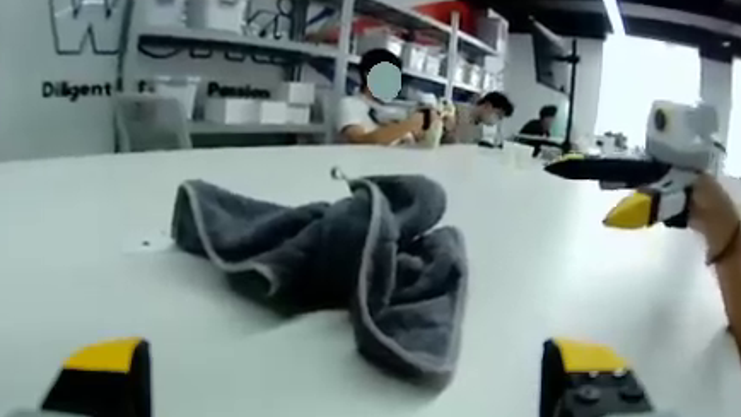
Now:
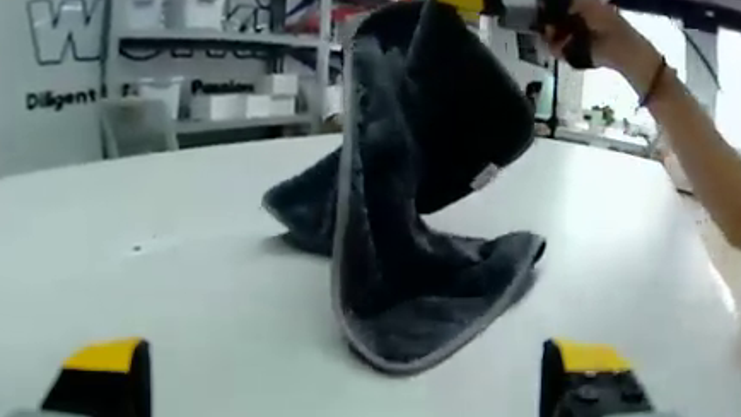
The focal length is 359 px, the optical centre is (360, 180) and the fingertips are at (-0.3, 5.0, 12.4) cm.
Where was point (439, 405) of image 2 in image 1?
[437, 414]
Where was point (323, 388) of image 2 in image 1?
[322, 395]
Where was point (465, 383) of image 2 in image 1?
[464, 393]
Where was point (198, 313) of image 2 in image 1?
[201, 315]
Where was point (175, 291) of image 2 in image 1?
[177, 291]
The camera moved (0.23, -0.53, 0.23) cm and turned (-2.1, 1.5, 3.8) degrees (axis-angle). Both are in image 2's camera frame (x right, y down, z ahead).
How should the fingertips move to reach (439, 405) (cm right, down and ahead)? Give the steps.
Same point in image 1: (437, 414)
Lens distortion: too large to triangulate
Depth by eye: about 18.5 cm
Right of the camera: about 4.9 cm
Down from the camera: about 13.8 cm
Offset = (right, down, depth) - fingertips = (4.9, 13.8, 18.5) - (-0.3, 5.0, 12.4) = (5.2, 8.8, 6.1) cm
Between the fingers? no
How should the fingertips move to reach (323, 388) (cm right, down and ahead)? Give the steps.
Same point in image 1: (322, 395)
Lens distortion: too large to triangulate
Depth by eye: about 19.8 cm
Right of the camera: about -2.3 cm
Down from the camera: about 13.1 cm
Offset = (right, down, depth) - fingertips = (-2.3, 13.1, 19.8) - (-0.3, 5.0, 12.4) = (-2.0, 8.1, 7.4) cm
Between the fingers? no
